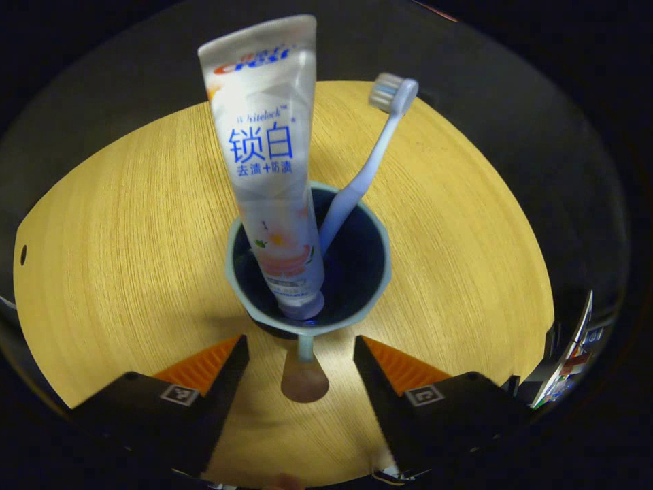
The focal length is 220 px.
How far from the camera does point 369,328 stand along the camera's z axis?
0.630ft

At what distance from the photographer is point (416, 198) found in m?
0.24

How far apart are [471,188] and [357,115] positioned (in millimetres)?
213

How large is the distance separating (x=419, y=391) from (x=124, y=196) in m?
0.37

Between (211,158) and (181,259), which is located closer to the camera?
(181,259)

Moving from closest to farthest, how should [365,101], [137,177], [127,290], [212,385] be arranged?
[212,385] → [127,290] → [137,177] → [365,101]

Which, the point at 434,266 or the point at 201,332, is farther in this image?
the point at 434,266

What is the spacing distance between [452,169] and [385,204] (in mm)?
157

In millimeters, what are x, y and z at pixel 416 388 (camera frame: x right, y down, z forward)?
(42, 69, 69)

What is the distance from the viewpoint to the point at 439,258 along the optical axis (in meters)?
0.22

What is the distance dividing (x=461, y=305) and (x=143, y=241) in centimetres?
37.6

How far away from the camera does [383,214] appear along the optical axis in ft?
0.75

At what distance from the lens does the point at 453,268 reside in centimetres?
22.3

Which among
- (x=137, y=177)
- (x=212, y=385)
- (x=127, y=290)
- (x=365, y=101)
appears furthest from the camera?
(x=365, y=101)

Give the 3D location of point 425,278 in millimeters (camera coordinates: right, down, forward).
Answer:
(107, 39, 215)

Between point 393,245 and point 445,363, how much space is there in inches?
6.69

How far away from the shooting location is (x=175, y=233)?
191 millimetres

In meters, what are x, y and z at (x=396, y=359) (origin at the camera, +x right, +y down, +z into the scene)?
(0.041, 0.071, 0.102)

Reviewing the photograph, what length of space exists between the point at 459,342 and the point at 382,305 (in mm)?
122

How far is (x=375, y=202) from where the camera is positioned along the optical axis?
0.23 metres

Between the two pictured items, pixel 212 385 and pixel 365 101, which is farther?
pixel 365 101

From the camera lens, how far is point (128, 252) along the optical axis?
17.3cm

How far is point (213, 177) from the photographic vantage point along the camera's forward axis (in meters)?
0.22
